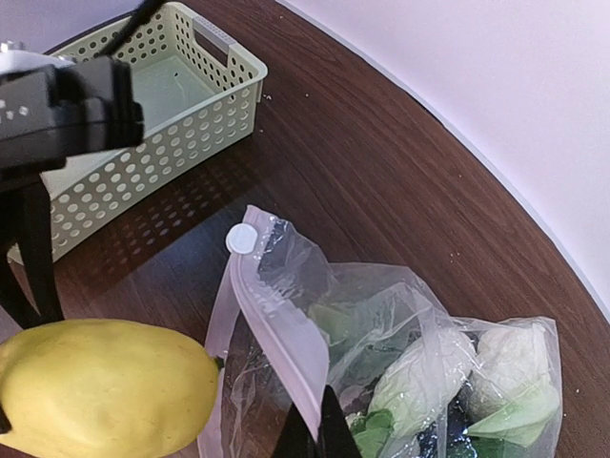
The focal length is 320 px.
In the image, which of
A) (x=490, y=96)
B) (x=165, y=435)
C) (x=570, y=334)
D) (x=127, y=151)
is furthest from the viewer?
(x=490, y=96)

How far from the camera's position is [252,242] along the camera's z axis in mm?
162

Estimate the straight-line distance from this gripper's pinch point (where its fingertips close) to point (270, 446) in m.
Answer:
0.173

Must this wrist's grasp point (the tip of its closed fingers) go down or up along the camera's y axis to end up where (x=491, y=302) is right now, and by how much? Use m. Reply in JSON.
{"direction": "down", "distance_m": 0.024}

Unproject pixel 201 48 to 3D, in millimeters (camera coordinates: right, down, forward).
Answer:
(-125, -206, 320)

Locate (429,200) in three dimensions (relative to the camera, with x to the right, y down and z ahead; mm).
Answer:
(130, -29, 336)

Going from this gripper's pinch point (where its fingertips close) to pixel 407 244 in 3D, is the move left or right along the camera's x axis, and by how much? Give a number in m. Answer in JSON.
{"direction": "right", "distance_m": 0.094}

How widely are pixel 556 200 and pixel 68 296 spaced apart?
0.568 metres

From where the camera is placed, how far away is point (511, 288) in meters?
0.306

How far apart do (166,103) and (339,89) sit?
21.7cm

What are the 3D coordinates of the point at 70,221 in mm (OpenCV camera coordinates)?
(-199, -4, 218)

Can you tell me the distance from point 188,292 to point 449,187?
0.975 feet

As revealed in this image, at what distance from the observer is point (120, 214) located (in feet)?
0.891

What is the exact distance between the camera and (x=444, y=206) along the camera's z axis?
33.6cm

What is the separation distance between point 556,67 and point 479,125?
0.141 m

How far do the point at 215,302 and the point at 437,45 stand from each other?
0.411 meters

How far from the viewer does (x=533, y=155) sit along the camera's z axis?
0.345 meters

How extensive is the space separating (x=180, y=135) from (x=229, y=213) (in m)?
0.084

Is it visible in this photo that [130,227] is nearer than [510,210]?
Yes

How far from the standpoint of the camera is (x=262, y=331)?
0.310 ft

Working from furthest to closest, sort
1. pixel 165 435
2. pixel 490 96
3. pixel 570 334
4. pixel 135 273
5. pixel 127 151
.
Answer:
pixel 490 96
pixel 570 334
pixel 135 273
pixel 127 151
pixel 165 435

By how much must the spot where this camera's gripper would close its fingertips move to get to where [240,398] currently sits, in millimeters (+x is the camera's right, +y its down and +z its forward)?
(-55, 78, 132)

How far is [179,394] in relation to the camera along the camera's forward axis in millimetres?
92

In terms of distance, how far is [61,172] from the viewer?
0.906ft

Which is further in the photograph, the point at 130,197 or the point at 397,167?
the point at 397,167

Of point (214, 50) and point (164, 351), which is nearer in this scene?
point (164, 351)

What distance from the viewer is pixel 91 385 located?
0.076m
